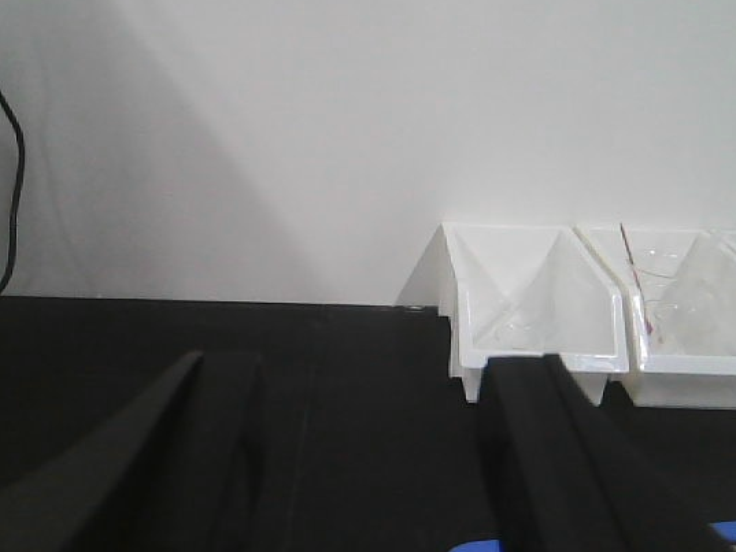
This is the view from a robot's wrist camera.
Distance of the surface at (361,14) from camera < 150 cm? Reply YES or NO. YES
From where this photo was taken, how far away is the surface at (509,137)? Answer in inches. I'd estimate 30.5 in.
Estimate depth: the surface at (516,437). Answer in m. I'd say 0.093 m.
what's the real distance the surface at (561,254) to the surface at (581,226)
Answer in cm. It's about 5.2 cm.
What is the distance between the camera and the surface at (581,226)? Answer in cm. The surface at (581,226) sits about 82.0 cm away.
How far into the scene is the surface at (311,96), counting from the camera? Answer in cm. That's 75.5 cm.
